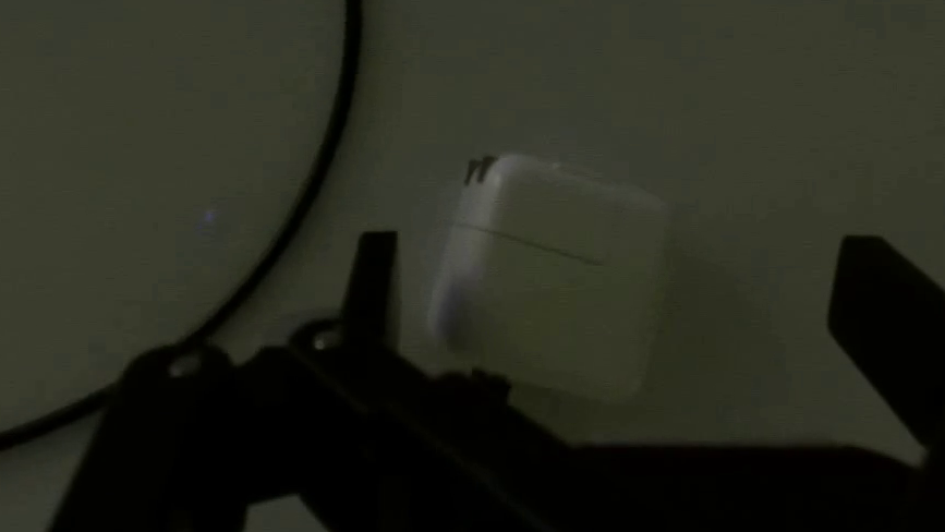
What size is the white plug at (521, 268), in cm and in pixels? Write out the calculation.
True span ≈ 4.6 cm
Endpoints: (445, 249), (658, 303)
Span in the image = √((658 - 445)² + (303 - 249)²) = 220 px
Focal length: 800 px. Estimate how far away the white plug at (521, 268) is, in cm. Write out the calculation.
Distance = focal length · true span / span in the image = 800 · 4.6 / 220 = 16.7 cm
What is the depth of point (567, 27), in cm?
19.9
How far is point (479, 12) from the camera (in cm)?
19.4
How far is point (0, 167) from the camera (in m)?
0.170
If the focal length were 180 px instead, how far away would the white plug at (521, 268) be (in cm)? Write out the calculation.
Distance = focal length · true span / span in the image = 180 · 4.6 / 220 = 3.8 cm
